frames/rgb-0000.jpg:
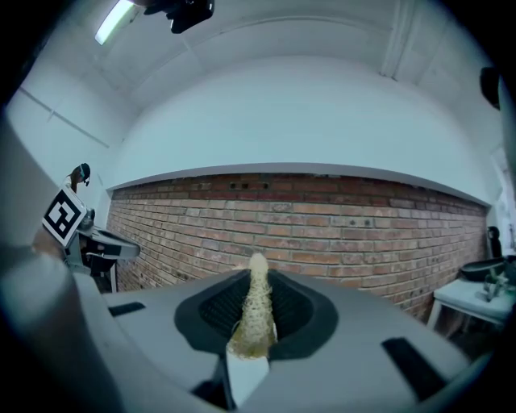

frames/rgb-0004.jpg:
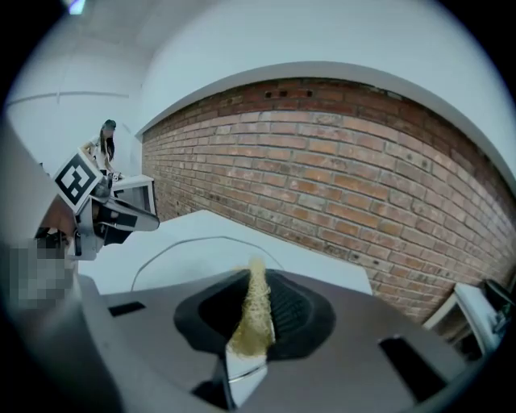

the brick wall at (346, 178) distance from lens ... 40.5 centimeters
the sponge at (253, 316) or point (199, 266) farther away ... point (199, 266)
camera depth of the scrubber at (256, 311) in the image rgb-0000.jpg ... 8.1 centimeters
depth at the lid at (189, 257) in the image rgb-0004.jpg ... 31.8 centimeters
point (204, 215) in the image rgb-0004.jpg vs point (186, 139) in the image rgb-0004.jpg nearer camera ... point (204, 215) in the image rgb-0004.jpg
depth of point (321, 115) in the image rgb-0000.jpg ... 52.1 centimeters
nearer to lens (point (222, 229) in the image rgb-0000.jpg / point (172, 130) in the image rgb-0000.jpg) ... point (222, 229) in the image rgb-0000.jpg
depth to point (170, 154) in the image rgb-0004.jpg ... 94.3 centimeters
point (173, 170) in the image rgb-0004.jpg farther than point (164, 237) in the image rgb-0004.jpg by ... 58.6 centimeters
